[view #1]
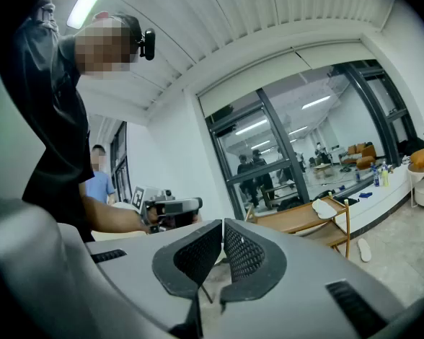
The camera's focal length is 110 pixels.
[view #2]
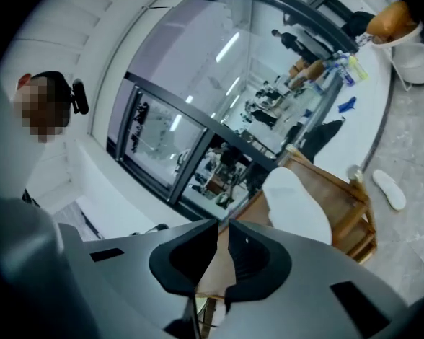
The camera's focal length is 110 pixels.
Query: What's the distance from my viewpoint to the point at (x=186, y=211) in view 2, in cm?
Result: 112 cm.
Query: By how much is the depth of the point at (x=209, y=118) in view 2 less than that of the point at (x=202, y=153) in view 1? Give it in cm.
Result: 60 cm.
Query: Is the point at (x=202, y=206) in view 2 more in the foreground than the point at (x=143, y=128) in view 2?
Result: No.
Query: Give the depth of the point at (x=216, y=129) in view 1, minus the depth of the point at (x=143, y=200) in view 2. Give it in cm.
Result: 57 cm.
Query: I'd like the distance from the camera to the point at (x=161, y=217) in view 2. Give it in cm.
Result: 93 cm.
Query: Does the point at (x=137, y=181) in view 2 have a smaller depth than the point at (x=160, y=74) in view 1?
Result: Yes.
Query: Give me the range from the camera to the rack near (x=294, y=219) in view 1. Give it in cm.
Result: 60 cm.
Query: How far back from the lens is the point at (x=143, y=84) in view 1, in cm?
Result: 131 cm.
